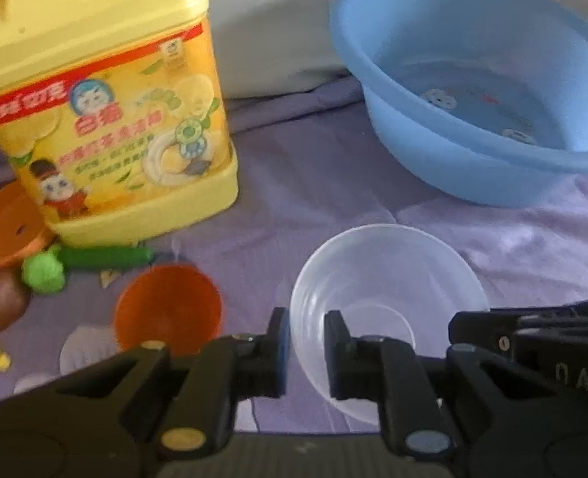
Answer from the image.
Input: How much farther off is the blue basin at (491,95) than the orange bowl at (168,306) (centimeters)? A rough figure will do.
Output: Just about 12 cm.
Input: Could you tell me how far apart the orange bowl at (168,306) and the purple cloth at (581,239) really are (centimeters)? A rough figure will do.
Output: They're about 30 cm apart.
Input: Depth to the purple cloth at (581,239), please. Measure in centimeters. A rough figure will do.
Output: It's about 27 cm away.
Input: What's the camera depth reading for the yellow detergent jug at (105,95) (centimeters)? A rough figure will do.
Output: Maybe 20 cm.
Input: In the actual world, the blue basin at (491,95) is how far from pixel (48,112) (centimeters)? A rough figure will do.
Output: 38 cm or so.
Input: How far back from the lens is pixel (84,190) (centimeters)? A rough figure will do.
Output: Roughly 24 cm.
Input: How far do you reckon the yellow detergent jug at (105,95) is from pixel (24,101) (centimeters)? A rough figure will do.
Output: Estimated: 5 cm.
